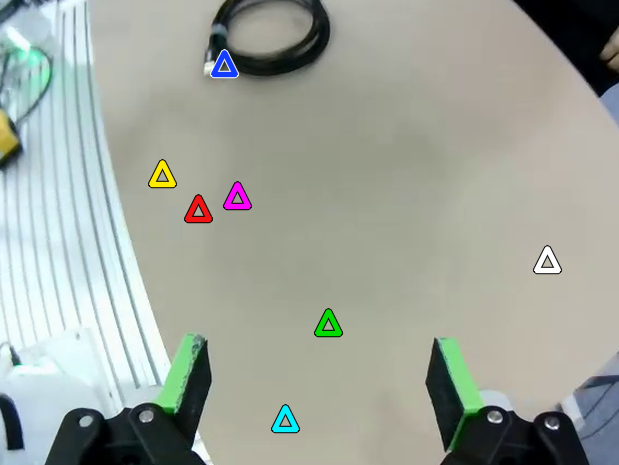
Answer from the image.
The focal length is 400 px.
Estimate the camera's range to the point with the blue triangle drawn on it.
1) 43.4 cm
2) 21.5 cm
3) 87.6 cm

1)

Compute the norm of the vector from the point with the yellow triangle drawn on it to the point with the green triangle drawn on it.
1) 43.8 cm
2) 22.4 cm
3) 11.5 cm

2)

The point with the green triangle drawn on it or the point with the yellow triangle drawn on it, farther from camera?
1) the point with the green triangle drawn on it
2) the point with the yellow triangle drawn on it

2)

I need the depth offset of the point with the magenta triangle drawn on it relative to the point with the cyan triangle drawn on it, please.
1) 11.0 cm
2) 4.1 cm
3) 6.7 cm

3)

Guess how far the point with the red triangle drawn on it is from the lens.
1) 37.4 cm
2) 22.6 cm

1)

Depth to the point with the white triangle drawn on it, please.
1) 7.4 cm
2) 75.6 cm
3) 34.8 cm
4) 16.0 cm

3)

